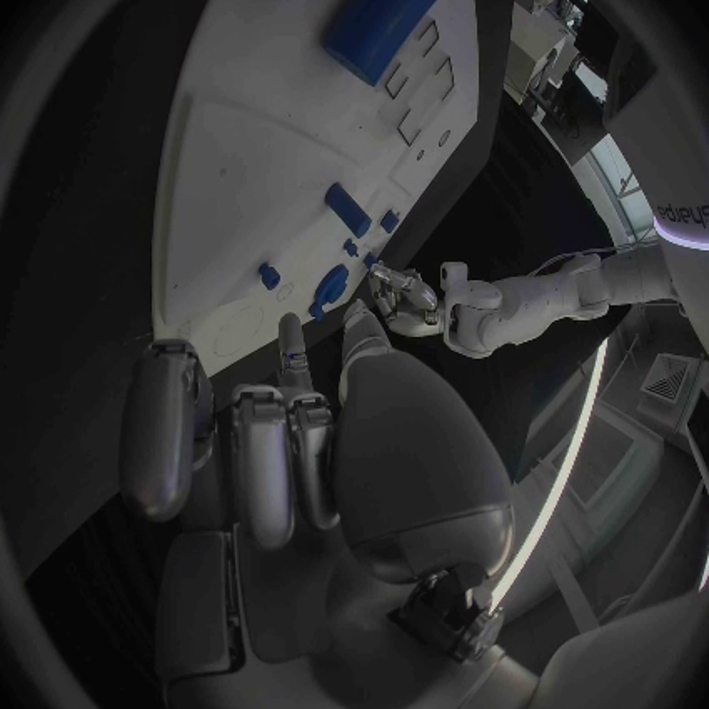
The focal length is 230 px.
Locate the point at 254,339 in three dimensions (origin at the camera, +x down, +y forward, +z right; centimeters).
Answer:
(-1.5, 26.1, -12.3)

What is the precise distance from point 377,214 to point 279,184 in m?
0.183

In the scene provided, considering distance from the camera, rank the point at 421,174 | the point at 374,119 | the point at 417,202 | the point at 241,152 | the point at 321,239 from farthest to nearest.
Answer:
1. the point at 417,202
2. the point at 421,174
3. the point at 321,239
4. the point at 374,119
5. the point at 241,152

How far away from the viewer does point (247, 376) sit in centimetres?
33.7

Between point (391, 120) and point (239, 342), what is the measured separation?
23.0 cm

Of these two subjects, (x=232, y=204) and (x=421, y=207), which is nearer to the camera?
(x=232, y=204)

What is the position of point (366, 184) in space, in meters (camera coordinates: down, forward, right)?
(-0.142, 0.210, 0.013)

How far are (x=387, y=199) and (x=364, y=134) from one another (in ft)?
0.387

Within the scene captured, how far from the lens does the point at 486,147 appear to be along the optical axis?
426 millimetres

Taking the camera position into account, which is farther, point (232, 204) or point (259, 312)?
point (259, 312)

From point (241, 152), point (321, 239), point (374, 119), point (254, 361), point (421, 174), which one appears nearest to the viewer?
point (241, 152)

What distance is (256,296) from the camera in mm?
200

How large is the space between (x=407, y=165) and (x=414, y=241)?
0.401m

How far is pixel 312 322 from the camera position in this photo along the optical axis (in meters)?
0.419

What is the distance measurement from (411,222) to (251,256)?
406 mm

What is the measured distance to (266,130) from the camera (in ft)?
0.278

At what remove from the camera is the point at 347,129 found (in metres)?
0.136

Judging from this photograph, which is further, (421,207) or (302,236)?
(421,207)

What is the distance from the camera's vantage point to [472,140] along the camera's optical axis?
1.097ft

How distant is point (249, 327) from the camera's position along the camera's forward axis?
231 millimetres

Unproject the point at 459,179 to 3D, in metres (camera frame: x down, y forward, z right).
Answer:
(-0.362, 0.478, 0.271)

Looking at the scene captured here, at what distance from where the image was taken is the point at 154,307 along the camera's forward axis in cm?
11.1

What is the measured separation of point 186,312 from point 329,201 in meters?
0.121
